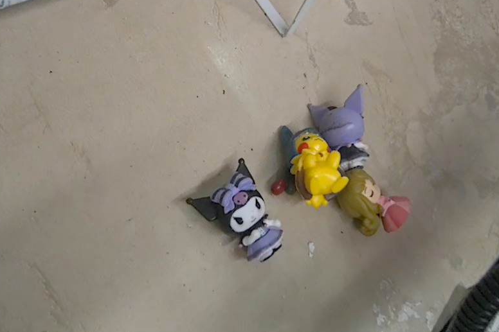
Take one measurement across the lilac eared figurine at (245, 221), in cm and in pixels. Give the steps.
Actual size ≈ 5.7 cm
Edge pixels: (220, 187), (271, 256)
Size in pixels = √((271 - 220)² + (256 - 187)²) = 86 px
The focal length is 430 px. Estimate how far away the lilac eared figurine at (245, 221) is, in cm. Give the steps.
Distance = focal length · actual size / size in pixels = 430 · 5.7 / 86 = 28.5 cm
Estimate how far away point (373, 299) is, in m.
0.34
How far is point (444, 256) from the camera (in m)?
0.37
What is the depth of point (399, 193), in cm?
38.4
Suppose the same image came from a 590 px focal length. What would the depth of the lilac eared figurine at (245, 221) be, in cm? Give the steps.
Distance = focal length · actual size / size in pixels = 590 · 5.7 / 86 = 39.1 cm
